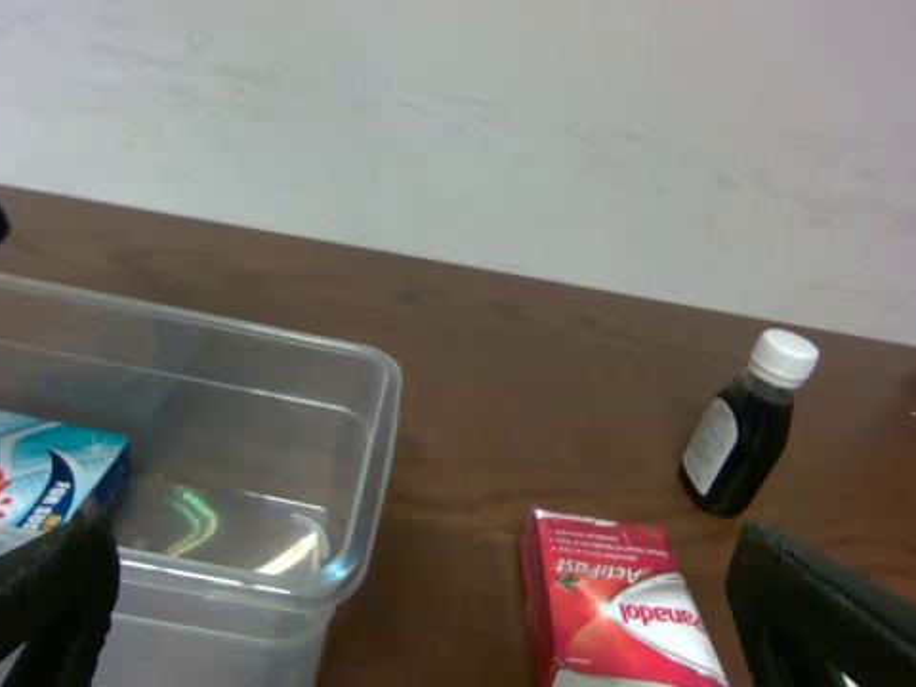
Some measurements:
Please say whether the white cap @ (785, 353) appears left or right of the red ActiFast box @ (615, 626) in the photo.

right

To get the red ActiFast box @ (615, 626) onto the white cap @ (785, 353), is the required image direction down or up?

up

